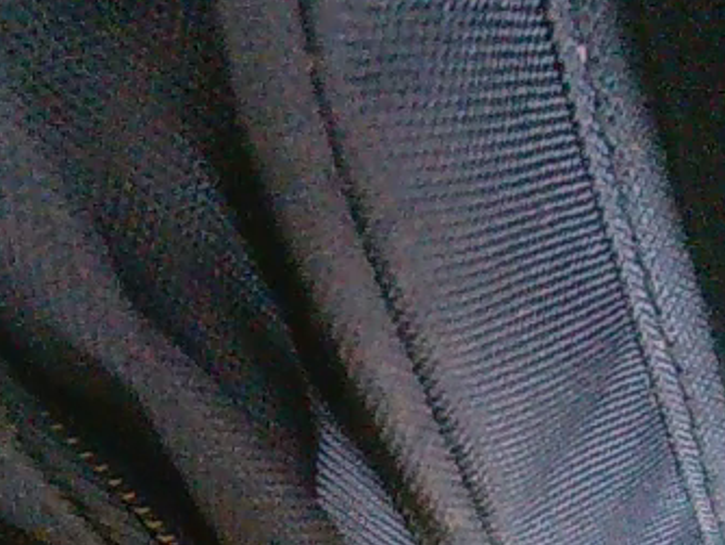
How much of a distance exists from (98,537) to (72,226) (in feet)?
0.096

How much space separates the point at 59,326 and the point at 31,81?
0.071 feet

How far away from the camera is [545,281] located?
9.5 centimetres

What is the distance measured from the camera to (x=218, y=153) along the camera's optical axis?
8.0cm

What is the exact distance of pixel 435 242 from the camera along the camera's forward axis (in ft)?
0.280

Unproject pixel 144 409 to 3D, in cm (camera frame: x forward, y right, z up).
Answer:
(7.5, -2.0, -1.3)

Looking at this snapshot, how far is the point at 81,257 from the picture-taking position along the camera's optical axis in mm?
72

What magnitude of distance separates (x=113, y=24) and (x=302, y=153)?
0.020 metres

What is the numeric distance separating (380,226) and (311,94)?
0.55 inches

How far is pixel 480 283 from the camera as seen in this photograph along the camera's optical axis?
0.089 meters

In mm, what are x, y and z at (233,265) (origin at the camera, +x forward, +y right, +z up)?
(82, -13, 1)

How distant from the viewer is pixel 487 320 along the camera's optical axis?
0.090 metres

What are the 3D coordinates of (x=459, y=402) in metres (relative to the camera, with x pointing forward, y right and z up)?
(0.089, 0.010, -0.014)

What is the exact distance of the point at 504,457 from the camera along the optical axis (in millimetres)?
93

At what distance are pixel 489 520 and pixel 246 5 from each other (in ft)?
0.191

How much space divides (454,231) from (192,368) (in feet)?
0.097

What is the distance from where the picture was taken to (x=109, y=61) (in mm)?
75

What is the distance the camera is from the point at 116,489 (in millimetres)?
75
